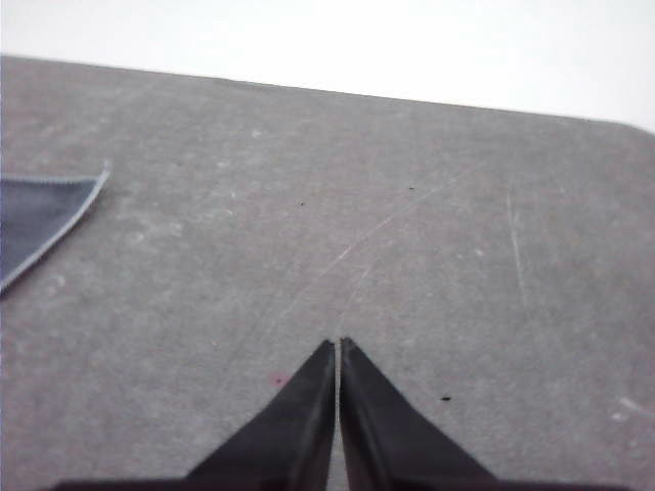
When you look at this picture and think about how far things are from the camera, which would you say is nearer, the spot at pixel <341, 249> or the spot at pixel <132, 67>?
spot at pixel <341, 249>
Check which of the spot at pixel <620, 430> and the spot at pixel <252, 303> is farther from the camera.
spot at pixel <252, 303>
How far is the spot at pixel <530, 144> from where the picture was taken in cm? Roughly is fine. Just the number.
58
